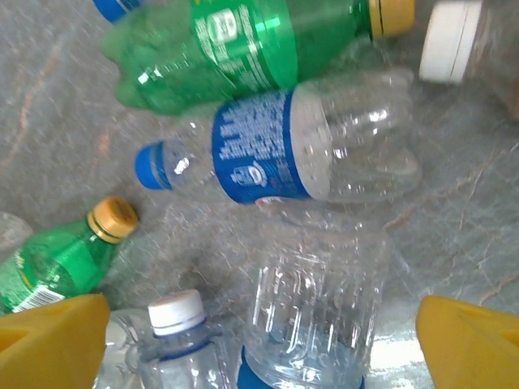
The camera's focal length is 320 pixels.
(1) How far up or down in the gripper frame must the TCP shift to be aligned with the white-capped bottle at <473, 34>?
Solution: up: 0.074 m
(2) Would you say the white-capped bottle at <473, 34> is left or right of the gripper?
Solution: right
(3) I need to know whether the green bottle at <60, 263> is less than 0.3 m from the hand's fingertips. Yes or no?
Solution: yes
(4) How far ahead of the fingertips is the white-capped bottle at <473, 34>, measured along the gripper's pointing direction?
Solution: 0.060 m
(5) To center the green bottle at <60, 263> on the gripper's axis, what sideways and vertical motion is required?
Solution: left: 0.140 m / down: 0.067 m
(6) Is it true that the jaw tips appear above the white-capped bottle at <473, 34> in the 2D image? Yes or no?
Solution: no
